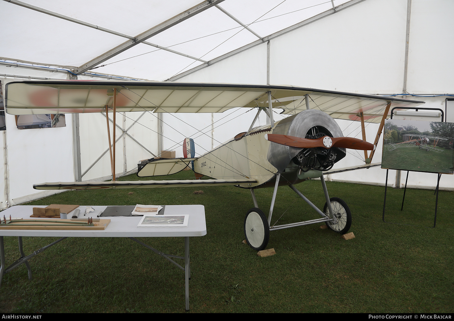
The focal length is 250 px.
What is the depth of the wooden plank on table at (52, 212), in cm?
233.4
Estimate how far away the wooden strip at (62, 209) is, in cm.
246.5
